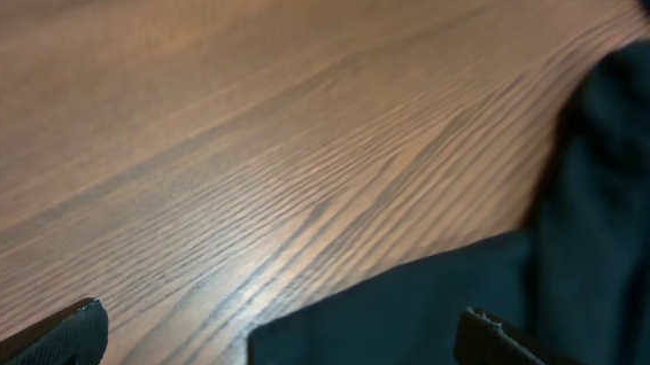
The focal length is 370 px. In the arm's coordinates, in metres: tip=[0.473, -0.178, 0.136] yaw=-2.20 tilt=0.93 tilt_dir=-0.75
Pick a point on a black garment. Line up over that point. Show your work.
Black garment: pixel (556, 274)
Going straight down, the gripper lands at: (241, 350)
Gap right in the image ≈ 0.203 m
Gap up in the image ≈ 0.047 m
Image right, in the arm's axes = (cos(yaw), sin(yaw)) = (cos(-2.20), sin(-2.20)) = (-0.589, -0.808)
Image up, in the arm's axes = (-sin(yaw), cos(yaw)) = (0.808, -0.589)
Move = gap right · image right + gap up · image up = 0.203 · (-0.589, -0.808) + 0.047 · (0.808, -0.589) = (-0.082, -0.192) m
New position = tip + move = (0.473, -0.178) + (-0.082, -0.192) = (0.391, -0.370) m
Distance to move = √((-0.082)² + (-0.192)²) = 0.209 m
Lined up before the move (within 0.02 m)? 0.209 ≥ 0.02, so no
